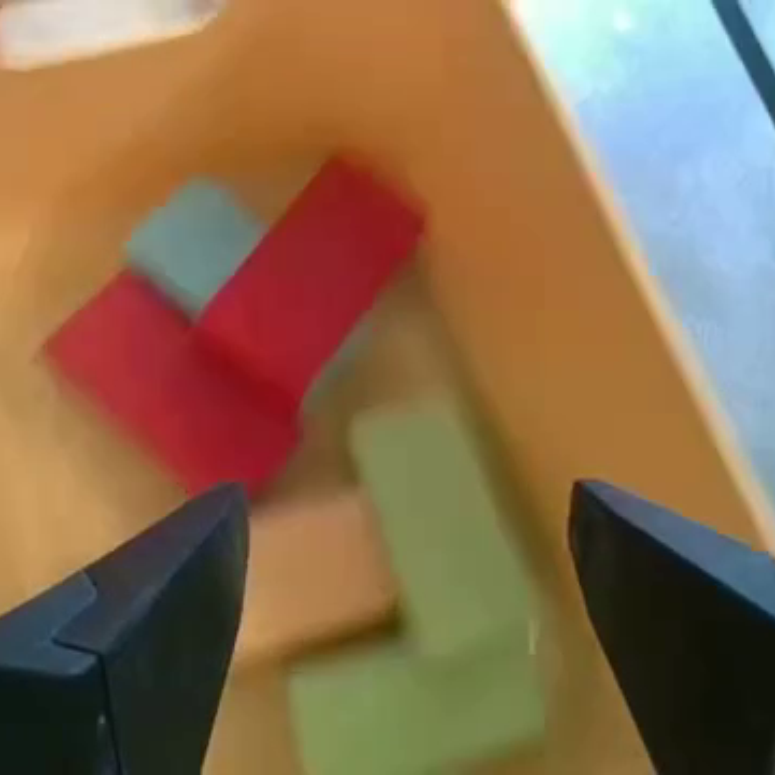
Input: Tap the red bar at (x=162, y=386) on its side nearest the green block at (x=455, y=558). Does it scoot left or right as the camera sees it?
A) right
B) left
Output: B)
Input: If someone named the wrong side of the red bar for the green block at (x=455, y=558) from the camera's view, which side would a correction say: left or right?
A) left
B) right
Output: B)
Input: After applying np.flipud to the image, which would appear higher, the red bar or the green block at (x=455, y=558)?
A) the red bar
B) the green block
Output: B)
